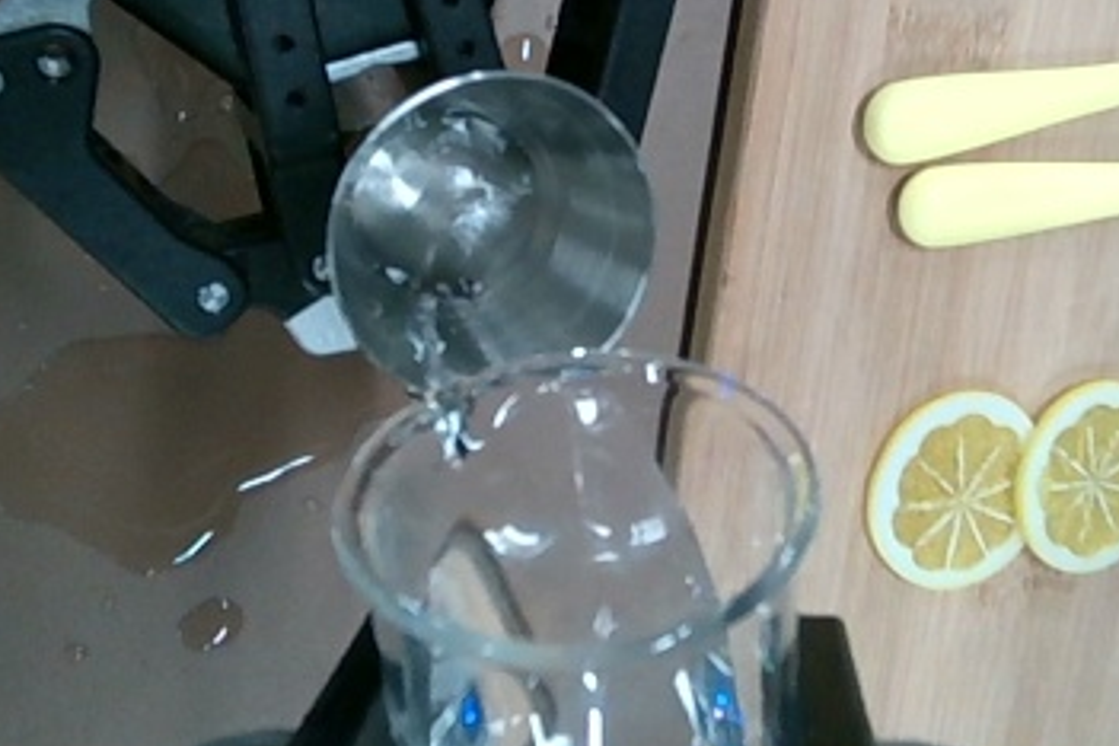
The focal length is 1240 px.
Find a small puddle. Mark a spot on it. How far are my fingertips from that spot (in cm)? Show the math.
Where the fingertips would meet: pixel (612, 681), depth ≈ 16.4 cm
Small puddle: pixel (145, 451), depth ≈ 29.5 cm
Forward = object depth − fingertip depth = 29.5 − 16.4 = 13.1 cm
Right of the fingertips ≈ -12.1 cm
Down from the fingertips ≈ -0.7 cm
Total distance = √(forward² + right² + down²) = √(13.1² + (-12.1)² + (-0.7)²) = 17.8 cm
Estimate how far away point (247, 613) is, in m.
0.31
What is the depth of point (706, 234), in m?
0.33
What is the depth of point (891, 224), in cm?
32.9
